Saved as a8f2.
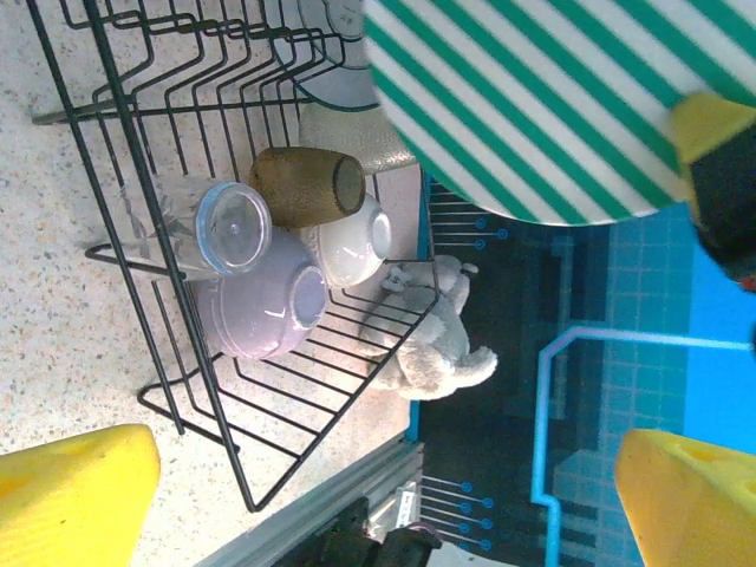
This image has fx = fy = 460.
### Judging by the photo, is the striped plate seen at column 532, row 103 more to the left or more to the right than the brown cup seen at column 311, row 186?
right

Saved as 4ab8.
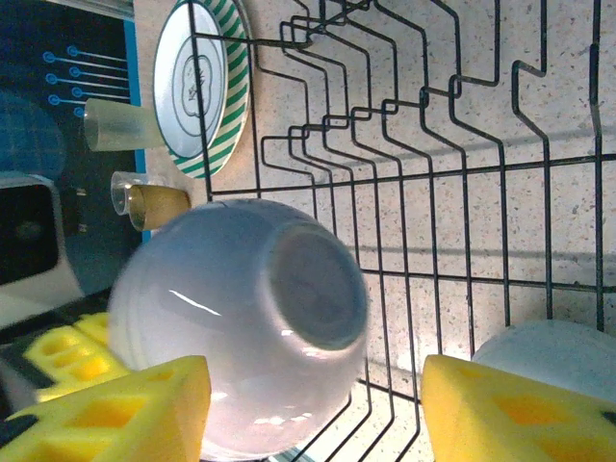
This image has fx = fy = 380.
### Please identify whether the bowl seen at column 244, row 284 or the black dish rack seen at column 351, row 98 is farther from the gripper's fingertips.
black dish rack

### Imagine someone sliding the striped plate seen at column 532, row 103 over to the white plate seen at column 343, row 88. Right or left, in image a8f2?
left

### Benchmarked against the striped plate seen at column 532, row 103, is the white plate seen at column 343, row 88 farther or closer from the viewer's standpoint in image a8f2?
farther

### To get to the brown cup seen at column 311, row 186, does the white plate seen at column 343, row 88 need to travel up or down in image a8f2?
down

